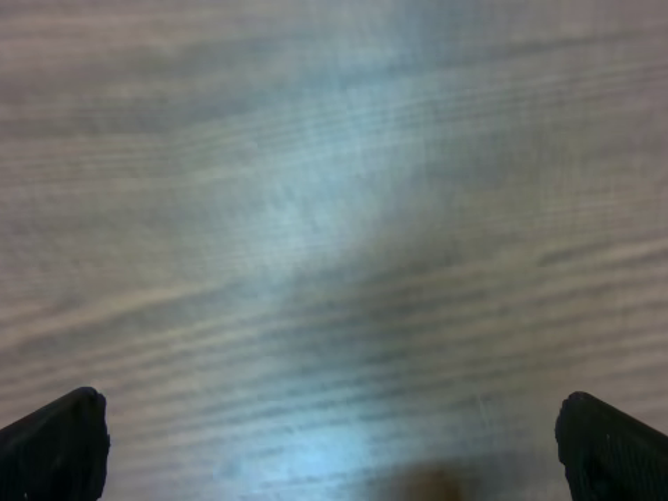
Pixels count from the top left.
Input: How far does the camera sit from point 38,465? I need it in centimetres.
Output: It's 7.5 centimetres away.
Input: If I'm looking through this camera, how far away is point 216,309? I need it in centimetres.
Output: It's 21.6 centimetres away.
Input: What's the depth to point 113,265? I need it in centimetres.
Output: 21.7 centimetres.
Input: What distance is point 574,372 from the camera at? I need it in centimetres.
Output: Close to 20.9 centimetres.
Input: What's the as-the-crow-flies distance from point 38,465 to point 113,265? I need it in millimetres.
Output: Around 155 millimetres, point to point.
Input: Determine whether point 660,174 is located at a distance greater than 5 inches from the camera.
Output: Yes.
